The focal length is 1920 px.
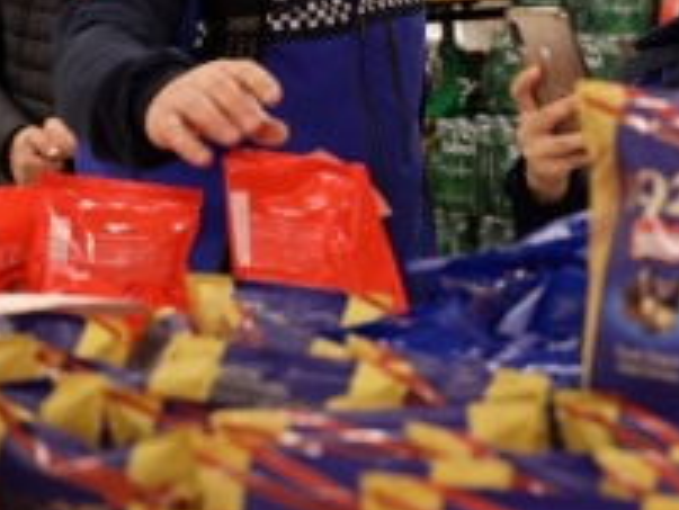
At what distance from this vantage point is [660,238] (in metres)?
1.32

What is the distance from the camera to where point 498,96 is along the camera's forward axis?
5.39 m

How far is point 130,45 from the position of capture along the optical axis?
227 centimetres

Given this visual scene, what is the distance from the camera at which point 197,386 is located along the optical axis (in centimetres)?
142

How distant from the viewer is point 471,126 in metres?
5.36

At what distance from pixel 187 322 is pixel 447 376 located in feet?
1.21

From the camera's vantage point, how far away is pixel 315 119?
2.67m

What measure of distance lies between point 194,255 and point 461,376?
3.63 ft

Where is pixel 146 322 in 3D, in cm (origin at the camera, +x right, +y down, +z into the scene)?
(-16, 6, 163)

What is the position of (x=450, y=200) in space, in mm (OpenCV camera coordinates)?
(314, -152, 5426)

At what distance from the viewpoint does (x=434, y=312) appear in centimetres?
168

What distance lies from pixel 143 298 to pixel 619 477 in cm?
84

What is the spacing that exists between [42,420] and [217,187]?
45.7 inches

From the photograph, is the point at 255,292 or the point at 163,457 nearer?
the point at 163,457

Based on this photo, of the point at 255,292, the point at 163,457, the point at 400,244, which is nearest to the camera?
the point at 163,457

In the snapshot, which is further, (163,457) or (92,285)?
(92,285)

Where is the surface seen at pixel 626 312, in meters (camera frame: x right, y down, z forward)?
(0.20, 0.04, 1.34)

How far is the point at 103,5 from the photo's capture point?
2.44 meters

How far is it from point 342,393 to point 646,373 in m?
0.23

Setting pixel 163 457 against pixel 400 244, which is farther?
pixel 400 244

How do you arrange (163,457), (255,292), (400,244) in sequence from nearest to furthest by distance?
(163,457) → (255,292) → (400,244)

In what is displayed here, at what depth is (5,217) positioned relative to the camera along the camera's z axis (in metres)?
2.16

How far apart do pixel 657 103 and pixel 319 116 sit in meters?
1.35
